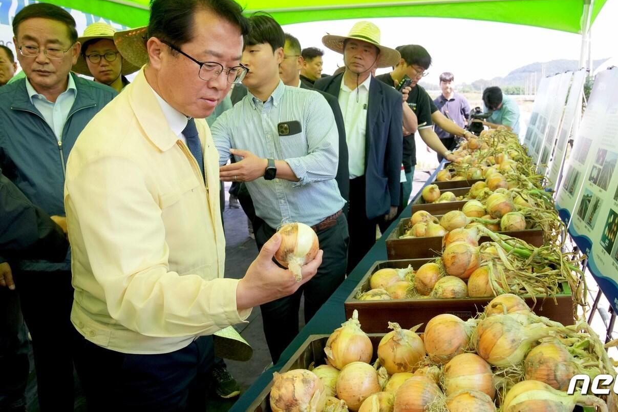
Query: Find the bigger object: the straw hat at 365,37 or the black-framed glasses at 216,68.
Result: The straw hat, in real size.
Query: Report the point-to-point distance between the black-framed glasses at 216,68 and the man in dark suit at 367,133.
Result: Somewhere around 1.42 m.
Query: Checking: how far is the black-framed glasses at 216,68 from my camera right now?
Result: Depth: 1.07 m.
